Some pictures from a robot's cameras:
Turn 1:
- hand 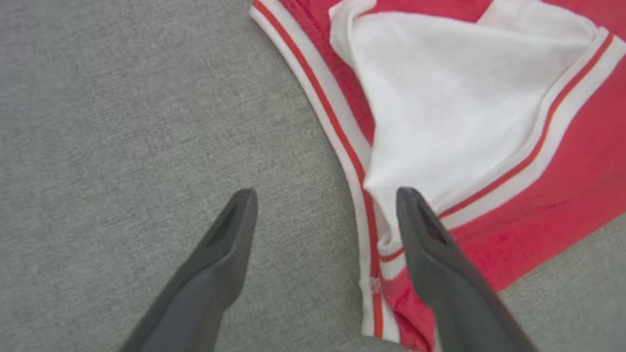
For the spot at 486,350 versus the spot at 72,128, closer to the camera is the spot at 486,350.
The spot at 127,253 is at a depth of 14.9 centimetres.
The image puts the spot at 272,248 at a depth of 15.4 centimetres.
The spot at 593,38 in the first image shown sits 15.5 centimetres from the camera.
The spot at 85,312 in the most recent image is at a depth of 14.5 centimetres.
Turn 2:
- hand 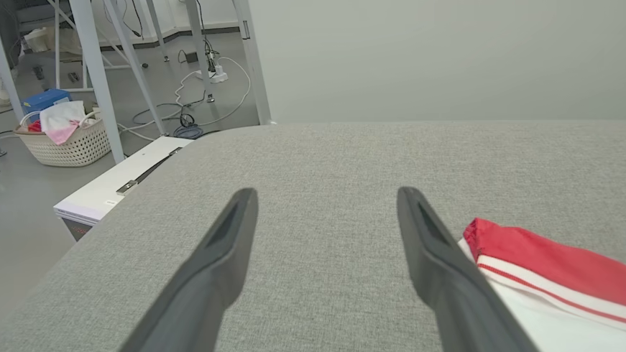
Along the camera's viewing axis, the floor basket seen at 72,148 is 122.3 centimetres out.
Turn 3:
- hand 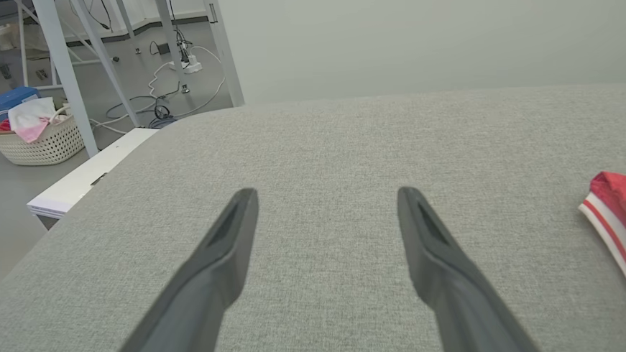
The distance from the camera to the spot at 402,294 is 21.4 centimetres.
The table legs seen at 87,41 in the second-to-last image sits 94.9 centimetres from the camera.
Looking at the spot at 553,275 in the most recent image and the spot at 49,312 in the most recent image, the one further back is the spot at 49,312 in the most recent image.
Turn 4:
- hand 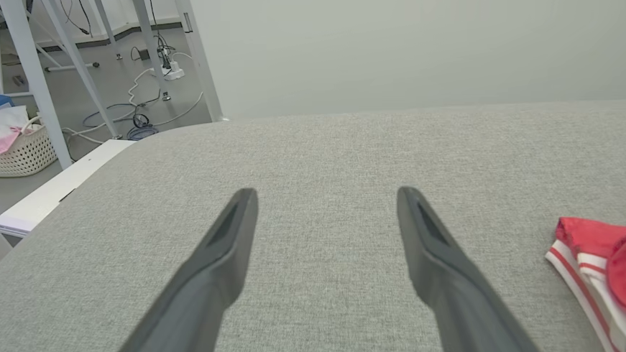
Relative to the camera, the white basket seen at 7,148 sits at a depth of 110.0 centimetres.
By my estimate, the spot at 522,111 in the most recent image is 39.3 centimetres from the camera.
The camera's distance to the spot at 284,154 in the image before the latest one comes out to 35.8 centimetres.
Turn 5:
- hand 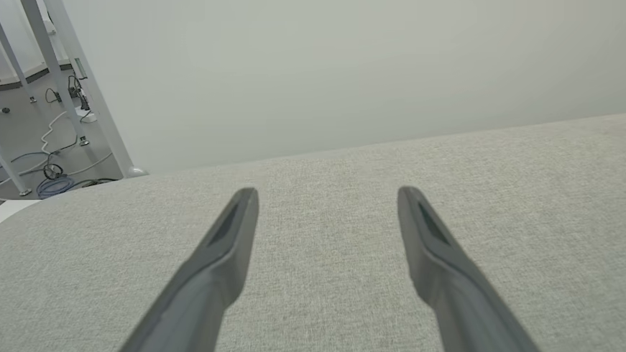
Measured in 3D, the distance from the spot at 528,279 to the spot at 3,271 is 41.2 centimetres.
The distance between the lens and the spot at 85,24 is 53.7 centimetres.
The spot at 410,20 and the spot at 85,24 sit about 51.2 centimetres from each other.
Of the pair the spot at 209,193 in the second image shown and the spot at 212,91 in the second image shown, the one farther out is the spot at 212,91 in the second image shown.
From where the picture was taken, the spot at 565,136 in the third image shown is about 31.1 centimetres away.
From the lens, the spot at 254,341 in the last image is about 20.3 centimetres away.
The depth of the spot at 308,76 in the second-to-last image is 67.6 centimetres.
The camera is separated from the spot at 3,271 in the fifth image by 29.5 centimetres.
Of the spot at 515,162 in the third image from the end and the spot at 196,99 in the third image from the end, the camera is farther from the spot at 196,99 in the third image from the end.
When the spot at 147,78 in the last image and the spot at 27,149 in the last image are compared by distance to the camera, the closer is the spot at 147,78 in the last image.
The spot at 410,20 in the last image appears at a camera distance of 55.0 centimetres.
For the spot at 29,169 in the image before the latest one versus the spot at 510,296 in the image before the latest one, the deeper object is the spot at 29,169 in the image before the latest one.
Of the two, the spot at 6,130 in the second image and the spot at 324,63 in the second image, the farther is the spot at 6,130 in the second image.
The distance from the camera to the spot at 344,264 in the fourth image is 23.8 centimetres.
